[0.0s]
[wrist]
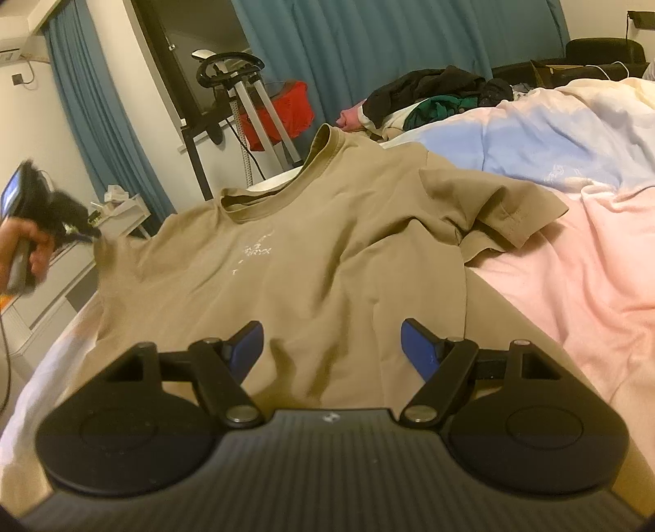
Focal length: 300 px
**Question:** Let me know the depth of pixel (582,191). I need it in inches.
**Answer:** 7.4 in

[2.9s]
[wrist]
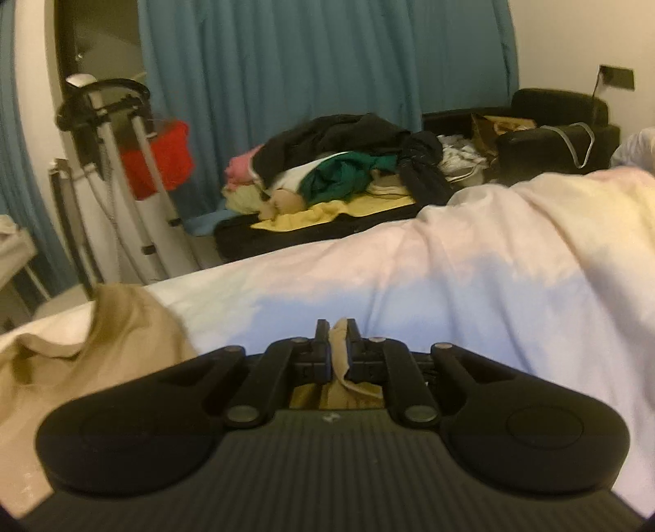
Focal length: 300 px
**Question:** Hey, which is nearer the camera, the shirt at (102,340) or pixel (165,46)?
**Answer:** the shirt at (102,340)

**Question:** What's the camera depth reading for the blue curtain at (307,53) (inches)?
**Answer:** 40.8 in

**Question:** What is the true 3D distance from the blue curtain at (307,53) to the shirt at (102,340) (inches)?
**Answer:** 48.5 in

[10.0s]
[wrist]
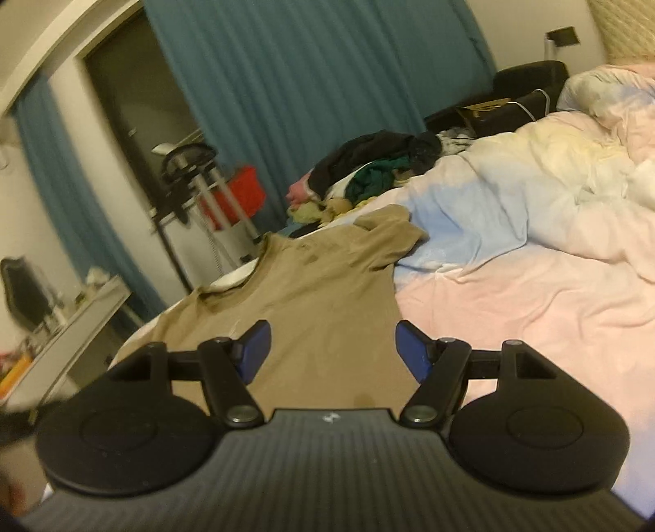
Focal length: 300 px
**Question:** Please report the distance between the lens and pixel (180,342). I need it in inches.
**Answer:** 19.9 in

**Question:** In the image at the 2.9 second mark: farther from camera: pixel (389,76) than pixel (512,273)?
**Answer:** yes

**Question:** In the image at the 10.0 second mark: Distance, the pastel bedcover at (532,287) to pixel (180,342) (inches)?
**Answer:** 22.3 in

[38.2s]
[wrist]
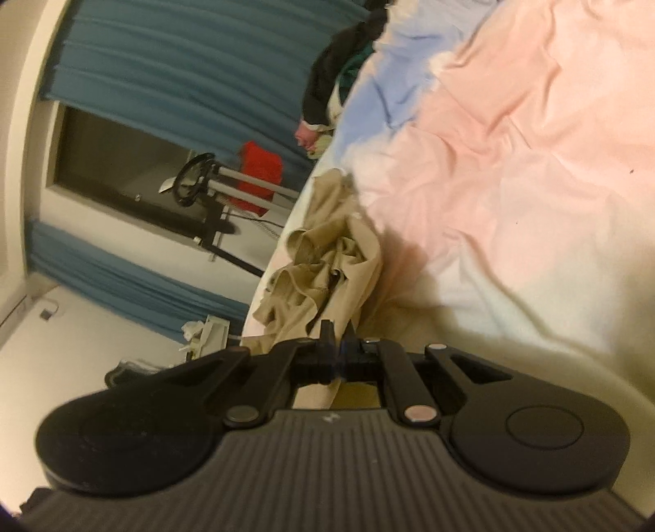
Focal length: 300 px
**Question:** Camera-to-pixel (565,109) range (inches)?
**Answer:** 4.9 in

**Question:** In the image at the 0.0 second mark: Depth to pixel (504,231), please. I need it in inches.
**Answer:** 7.3 in

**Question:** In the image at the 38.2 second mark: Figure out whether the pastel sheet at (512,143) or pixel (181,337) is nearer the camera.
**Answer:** the pastel sheet at (512,143)

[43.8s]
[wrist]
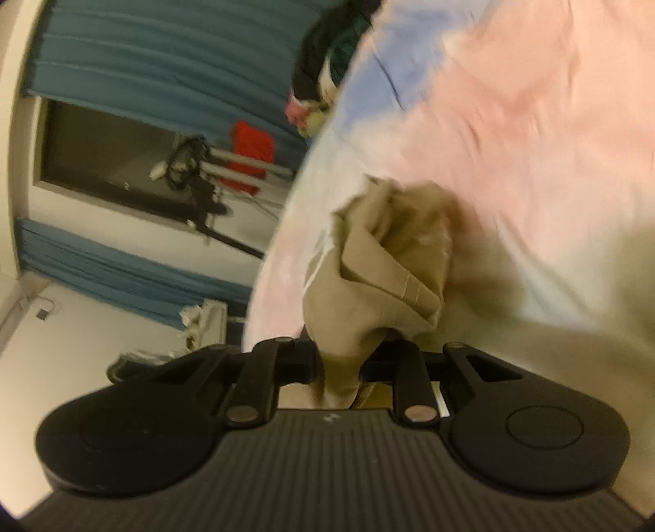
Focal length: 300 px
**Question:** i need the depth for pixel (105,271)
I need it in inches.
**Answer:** 67.0 in

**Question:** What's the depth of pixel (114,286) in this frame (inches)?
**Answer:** 69.5 in

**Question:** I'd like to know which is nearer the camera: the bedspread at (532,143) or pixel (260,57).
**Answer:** the bedspread at (532,143)

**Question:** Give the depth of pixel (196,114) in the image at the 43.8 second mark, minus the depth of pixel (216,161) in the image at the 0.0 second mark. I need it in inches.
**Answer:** -10.2 in

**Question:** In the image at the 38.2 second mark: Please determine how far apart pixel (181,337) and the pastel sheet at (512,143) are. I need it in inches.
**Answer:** 89.5 in

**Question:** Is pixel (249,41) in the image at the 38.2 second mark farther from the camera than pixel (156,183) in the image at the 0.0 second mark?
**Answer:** no

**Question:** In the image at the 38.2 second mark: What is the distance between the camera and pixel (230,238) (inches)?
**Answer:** 72.2 in

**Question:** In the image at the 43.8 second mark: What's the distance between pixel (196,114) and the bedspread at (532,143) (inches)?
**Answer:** 63.0 in

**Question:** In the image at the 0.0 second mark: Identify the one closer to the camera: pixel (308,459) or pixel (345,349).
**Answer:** pixel (308,459)

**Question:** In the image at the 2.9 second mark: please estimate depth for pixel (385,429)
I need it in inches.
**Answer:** 2.1 in

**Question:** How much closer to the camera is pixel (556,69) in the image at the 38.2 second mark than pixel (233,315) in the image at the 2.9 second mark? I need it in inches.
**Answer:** 3.9 in

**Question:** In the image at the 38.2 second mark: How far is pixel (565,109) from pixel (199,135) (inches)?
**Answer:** 64.9 in

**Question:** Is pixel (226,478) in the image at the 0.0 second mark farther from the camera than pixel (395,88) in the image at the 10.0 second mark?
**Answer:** no

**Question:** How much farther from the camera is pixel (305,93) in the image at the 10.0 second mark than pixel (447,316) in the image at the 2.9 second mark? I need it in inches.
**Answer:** 48.5 in

